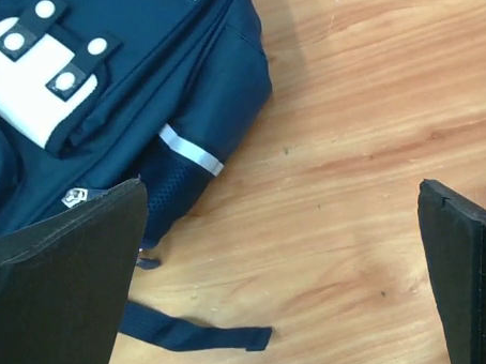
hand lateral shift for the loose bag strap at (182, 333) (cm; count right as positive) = -8.4
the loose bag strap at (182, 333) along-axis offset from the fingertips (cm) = 2.8
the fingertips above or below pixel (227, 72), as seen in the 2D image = below
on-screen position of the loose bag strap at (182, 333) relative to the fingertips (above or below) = below
